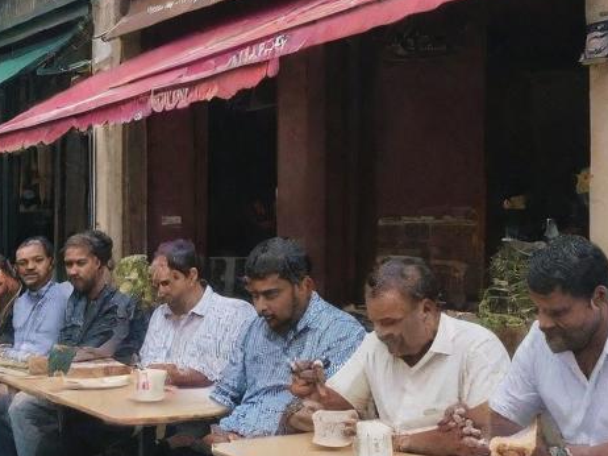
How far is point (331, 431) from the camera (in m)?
4.391
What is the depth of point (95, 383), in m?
5.773
